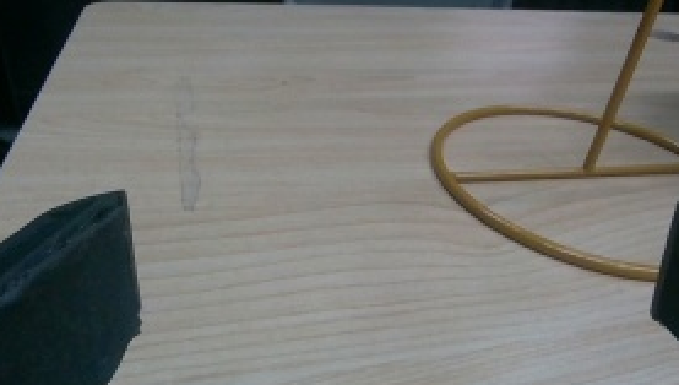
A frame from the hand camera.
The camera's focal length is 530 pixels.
Operator: how about the stand near x=626, y=79, is it farther than 400 mm from the camera
[A] Yes [B] No
Robot: B
Operator: Is point x=94, y=315 less than 110 mm out from the lens?
[A] No [B] Yes
Robot: B
Operator: Depth reading at point x=628, y=239?
[A] 433 mm [B] 827 mm [C] 119 mm [D] 227 mm
Robot: D
Operator: Determine the distance from the stand near x=626, y=79 to point x=565, y=106.
[A] 26 mm [B] 55 mm [C] 118 mm [D] 252 mm
Robot: C
Operator: Please tell me the depth of point x=591, y=351 as seen from the camera.
[A] 84 mm [B] 41 mm [C] 172 mm
Robot: C
Operator: I want the one farther from the camera, point x=69, y=187 or point x=565, y=106.
[A] point x=565, y=106 [B] point x=69, y=187
Robot: A
Operator: Could you estimate how far point x=172, y=141 is from the camera?
[A] 273 mm [B] 145 mm [C] 76 mm
Robot: A
Operator: How far from the camera would you say point x=153, y=101 is?
[A] 313 mm [B] 175 mm
Robot: A
